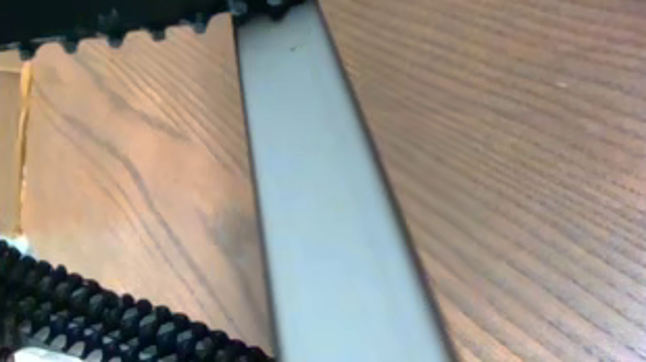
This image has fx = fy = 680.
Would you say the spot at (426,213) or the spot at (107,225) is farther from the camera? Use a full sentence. Between the spot at (426,213) and the spot at (107,225), the one lying at greater depth is the spot at (107,225).
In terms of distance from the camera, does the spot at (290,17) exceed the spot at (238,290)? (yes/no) No.
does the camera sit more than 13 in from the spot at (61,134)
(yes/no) Yes.
